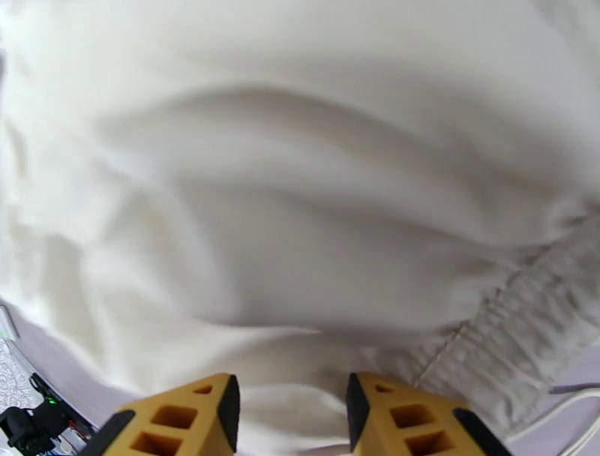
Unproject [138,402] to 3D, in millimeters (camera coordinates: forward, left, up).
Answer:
(65, 42, -45)

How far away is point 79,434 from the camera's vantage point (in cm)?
35.9

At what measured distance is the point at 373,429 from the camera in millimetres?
61

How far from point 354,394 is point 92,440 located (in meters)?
0.072

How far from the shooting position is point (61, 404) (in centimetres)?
33.5

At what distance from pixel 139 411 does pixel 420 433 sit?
0.067 m

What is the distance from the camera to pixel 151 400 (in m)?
0.066

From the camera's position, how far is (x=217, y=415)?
0.066 meters

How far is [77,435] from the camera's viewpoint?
378mm

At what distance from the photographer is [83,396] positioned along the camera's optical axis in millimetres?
276

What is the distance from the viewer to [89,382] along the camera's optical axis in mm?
246

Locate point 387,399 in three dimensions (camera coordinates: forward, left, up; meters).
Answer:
(0.070, -0.023, -0.043)

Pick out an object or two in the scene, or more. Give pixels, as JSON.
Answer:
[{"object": "waistband", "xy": [510, 330]}]
